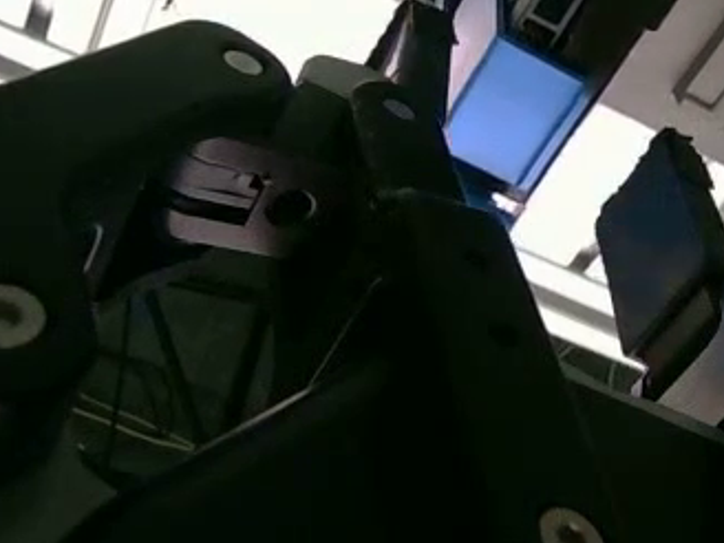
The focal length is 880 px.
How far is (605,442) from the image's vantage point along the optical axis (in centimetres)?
8.4

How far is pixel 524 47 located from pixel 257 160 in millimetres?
75

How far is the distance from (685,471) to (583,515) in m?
0.024

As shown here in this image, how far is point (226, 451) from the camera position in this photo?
0.237 feet

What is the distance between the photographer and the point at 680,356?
0.391ft

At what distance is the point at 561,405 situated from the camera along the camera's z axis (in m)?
0.076

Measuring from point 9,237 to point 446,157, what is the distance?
52 millimetres

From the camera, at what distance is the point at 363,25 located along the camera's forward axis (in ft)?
1.065

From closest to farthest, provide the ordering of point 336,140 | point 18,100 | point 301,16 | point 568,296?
point 18,100 < point 336,140 < point 301,16 < point 568,296

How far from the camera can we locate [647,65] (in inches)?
12.19

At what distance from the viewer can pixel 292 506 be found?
70 millimetres

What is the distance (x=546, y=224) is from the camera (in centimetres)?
37.0

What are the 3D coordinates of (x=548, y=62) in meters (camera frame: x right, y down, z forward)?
(0.034, -0.039, 0.157)

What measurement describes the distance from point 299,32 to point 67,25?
0.088 metres

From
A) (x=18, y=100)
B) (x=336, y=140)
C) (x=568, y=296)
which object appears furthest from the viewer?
(x=568, y=296)

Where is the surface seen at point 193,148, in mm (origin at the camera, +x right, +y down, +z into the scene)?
(-18, -13, 97)

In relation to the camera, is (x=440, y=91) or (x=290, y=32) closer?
(x=440, y=91)

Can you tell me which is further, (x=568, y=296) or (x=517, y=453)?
(x=568, y=296)

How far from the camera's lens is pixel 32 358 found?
65mm

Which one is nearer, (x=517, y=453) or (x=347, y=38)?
(x=517, y=453)

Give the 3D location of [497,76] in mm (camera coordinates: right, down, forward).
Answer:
(25, -36, 160)

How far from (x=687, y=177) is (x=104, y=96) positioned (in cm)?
9.0

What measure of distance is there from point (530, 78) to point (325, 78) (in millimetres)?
55
